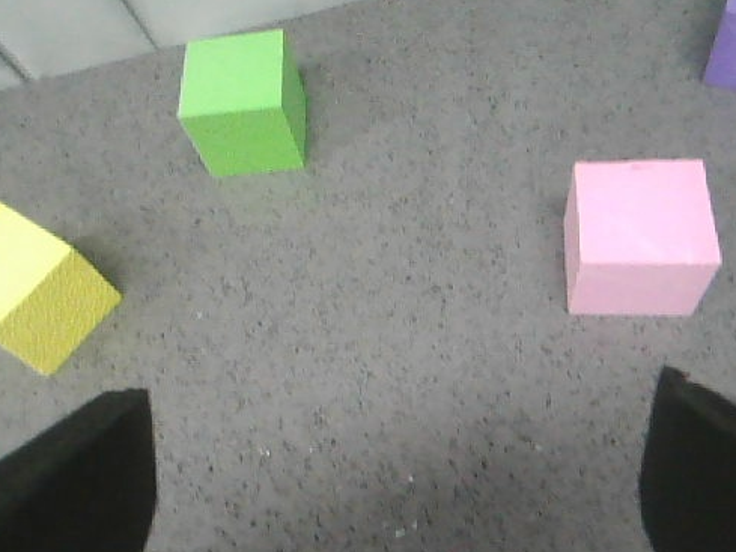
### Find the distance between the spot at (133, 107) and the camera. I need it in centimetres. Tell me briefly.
51.3 cm or so.

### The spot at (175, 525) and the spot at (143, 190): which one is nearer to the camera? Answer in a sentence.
That would be the spot at (175, 525).

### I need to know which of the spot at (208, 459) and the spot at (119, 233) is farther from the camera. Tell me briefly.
the spot at (119, 233)

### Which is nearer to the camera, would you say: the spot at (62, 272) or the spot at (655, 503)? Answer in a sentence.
The nearer one is the spot at (655, 503).

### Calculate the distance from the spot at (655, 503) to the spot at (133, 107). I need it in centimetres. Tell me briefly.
Approximately 48.1 cm.

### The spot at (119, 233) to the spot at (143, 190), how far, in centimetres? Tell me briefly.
Somewhere around 3.4 cm.

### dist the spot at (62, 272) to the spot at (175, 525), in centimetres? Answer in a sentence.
They're about 14.0 cm apart.

